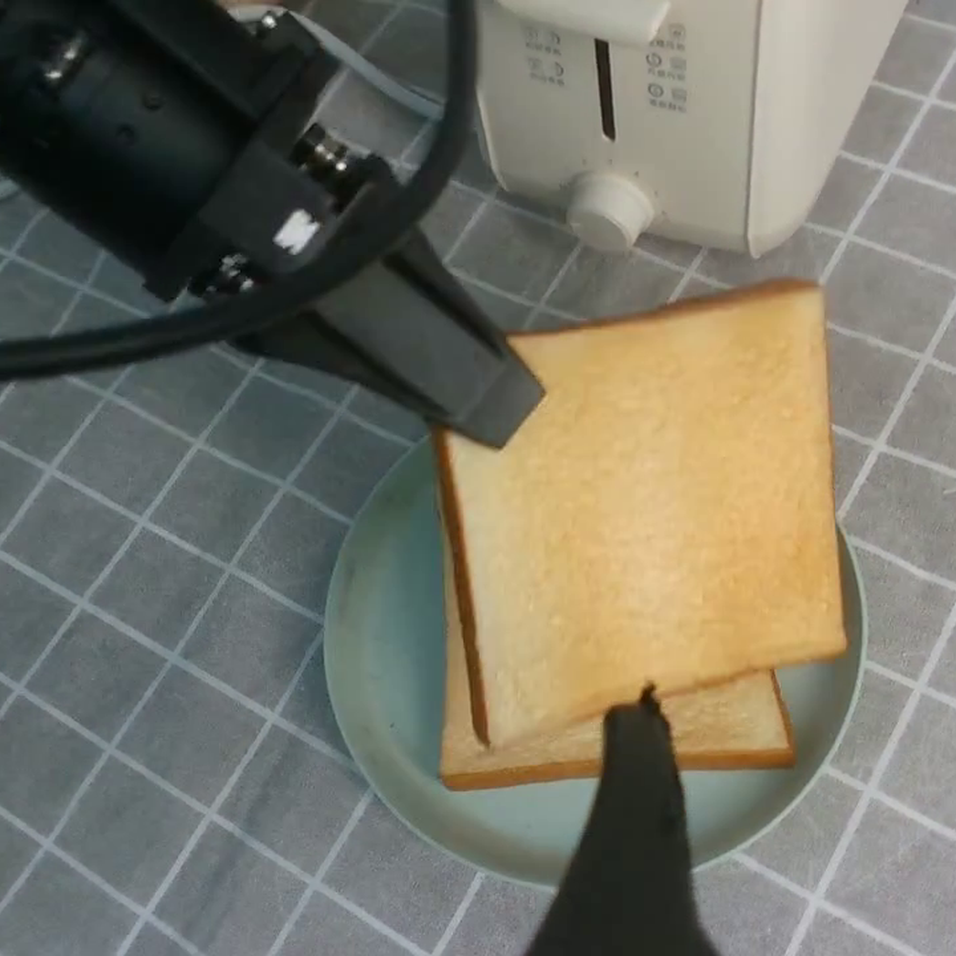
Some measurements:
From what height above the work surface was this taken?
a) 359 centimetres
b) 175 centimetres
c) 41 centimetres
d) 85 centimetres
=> c)
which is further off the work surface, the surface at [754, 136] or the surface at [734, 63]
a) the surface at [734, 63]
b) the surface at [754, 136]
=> a)
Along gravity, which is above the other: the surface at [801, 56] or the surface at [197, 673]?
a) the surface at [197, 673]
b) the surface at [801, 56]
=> b)
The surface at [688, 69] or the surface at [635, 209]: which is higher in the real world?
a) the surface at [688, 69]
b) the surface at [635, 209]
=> a)
